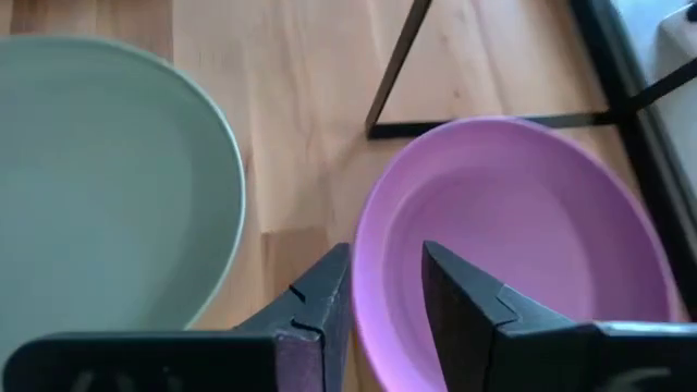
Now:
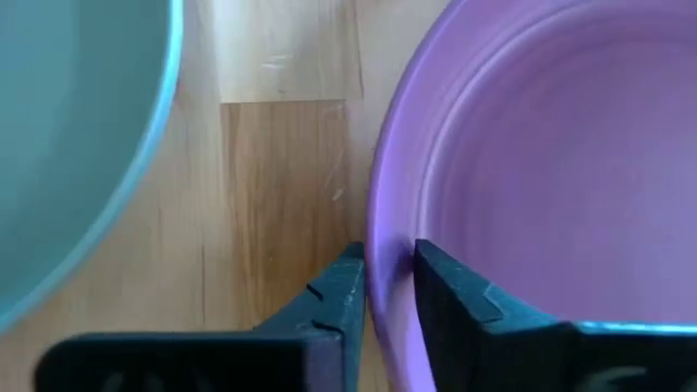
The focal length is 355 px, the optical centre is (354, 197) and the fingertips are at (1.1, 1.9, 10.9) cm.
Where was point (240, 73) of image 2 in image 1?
[270, 217]
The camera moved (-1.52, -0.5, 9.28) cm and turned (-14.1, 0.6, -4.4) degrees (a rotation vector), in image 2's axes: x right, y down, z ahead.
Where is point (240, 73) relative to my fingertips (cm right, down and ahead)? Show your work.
Same point in image 1: (270, 217)
Lens distortion: small
Corrected for the turn = (270, 217) rotated by (14.1, -0.6, 4.4) degrees = (267, 122)
Shift in y = 122 - 73 = 49 px
Pixels from centre = 122 - 197 = -75 px
Depth = (focal length * move down - pixels from centre * move ahead) / shift = (355 * (-0.5) - (-75) * 9.28) / 49 = (-177.5 - (-696)) / 49 = 518.5 / 49 = 10.6 cm
Right of the camera = (x - centre x) * depth / focal length = (240 - 354) * 10.6 / 355 = -3.4 cm
Down from the camera = (y - centre y) * depth / focal length = (73 - 197) * 10.6 / 355 = -3.7 cm
From the fingertips = (right, down, depth) - fingertips = (-3.4, -3.7, 10.6) - (1.1, 1.9, 10.9) = (-4.5, -5.6, -0.3) cm
Between the fingers? no
